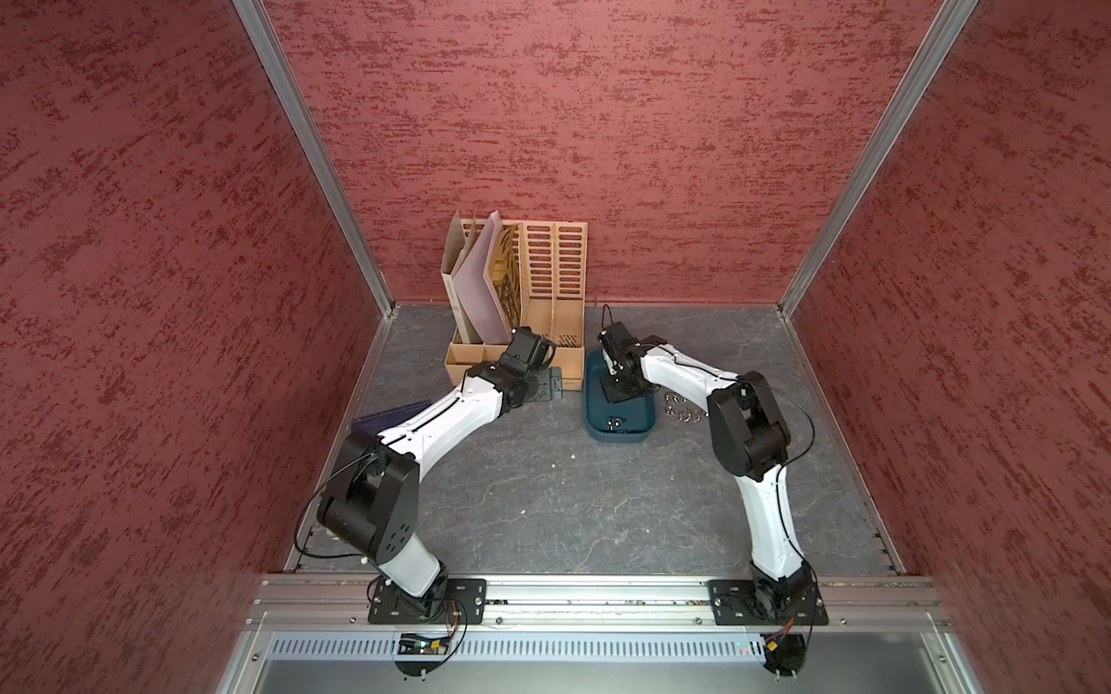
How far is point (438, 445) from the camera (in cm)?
51.3
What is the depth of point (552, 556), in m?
0.811
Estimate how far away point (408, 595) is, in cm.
62.0
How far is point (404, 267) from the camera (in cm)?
116.9
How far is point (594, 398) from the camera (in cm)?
102.3
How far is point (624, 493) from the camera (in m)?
0.891
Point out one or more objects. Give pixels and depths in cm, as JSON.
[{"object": "brown cardboard folder", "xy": [457, 240], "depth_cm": 98.5}, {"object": "pile of silver wing nuts", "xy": [611, 423], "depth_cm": 97.9}, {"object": "pink paper folder", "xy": [486, 313], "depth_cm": 102.4}, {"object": "patterned gold black booklet", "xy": [506, 270], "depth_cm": 103.3}, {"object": "aluminium front rail", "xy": [513, 601], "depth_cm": 77.7}, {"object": "beige plastic file organizer", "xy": [537, 271], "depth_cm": 117.8}]
